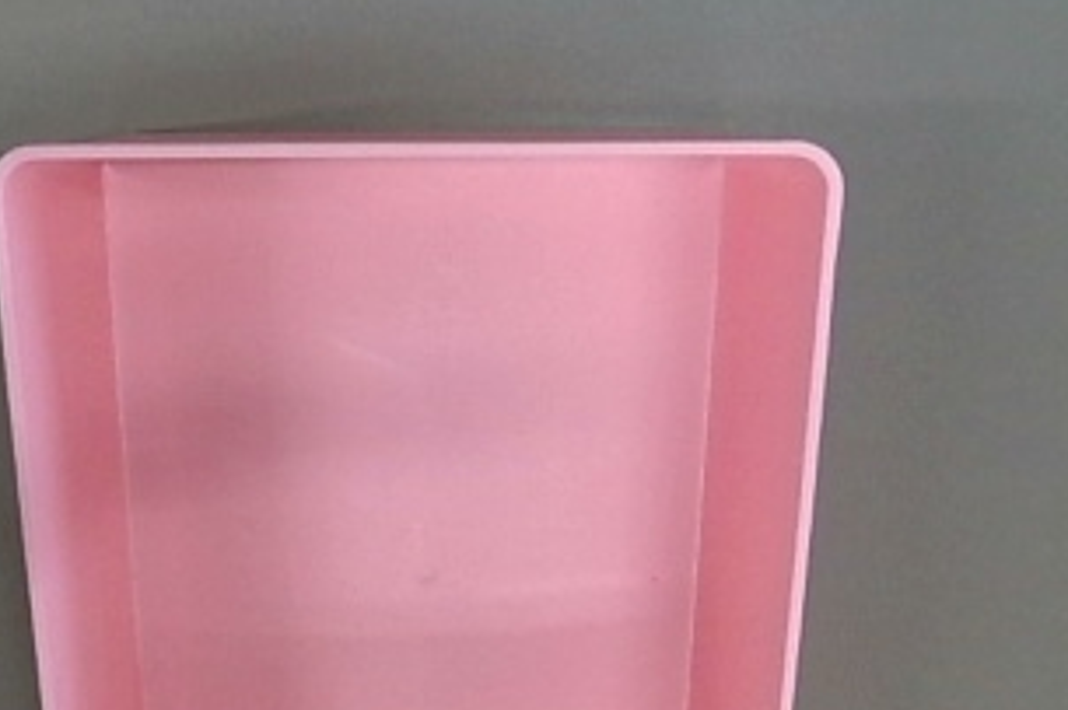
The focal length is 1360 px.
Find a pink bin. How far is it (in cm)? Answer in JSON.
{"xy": [418, 438], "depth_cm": 50.8}
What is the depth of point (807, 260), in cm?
40.1
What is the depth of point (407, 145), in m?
0.417
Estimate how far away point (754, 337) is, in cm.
45.2
